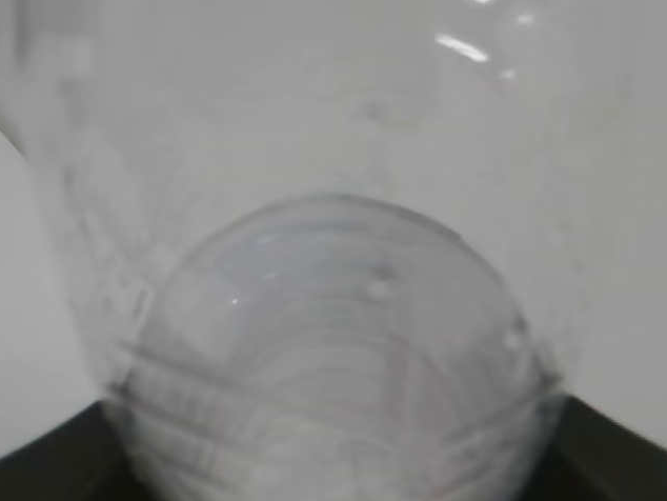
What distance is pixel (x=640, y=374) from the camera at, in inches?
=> About 12.5in.
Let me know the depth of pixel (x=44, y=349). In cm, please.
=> About 38.2cm.
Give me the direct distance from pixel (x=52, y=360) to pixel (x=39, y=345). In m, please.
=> About 0.015m.
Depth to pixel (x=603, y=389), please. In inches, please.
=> About 12.9in.
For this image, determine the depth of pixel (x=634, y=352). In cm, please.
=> About 31.7cm.
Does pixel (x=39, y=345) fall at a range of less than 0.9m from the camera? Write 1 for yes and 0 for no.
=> 1
